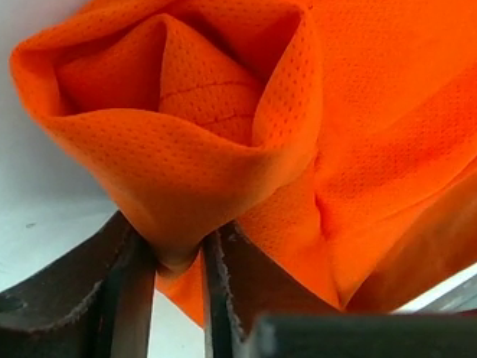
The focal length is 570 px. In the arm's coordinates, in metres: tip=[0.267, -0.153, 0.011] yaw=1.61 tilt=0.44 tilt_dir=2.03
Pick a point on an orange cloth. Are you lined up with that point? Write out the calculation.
Orange cloth: pixel (384, 62)
Going straight down, the gripper lands at: (177, 200)
Offset right in the picture ≈ 0.053 m
Offset up in the picture ≈ 0.033 m
Picture right, in the arm's axes = (cos(yaw), sin(yaw)) = (cos(1.61), sin(1.61)) = (-0.039, 0.999)
Picture up, in the arm's axes = (-sin(yaw), cos(yaw)) = (-0.999, -0.039)
Move = offset right × picture right + offset up × picture up = 0.053 × (-0.039, 0.999) + 0.033 × (-0.999, -0.039) = (-0.035, 0.052) m
New position = tip + move = (0.267, -0.153) + (-0.035, 0.052) = (0.232, -0.101) m
Length of the move = √((-0.035)² + 0.052²) = 0.063 m
Lined up (within 0.02 m)? 0.063 ≥ 0.02, so no
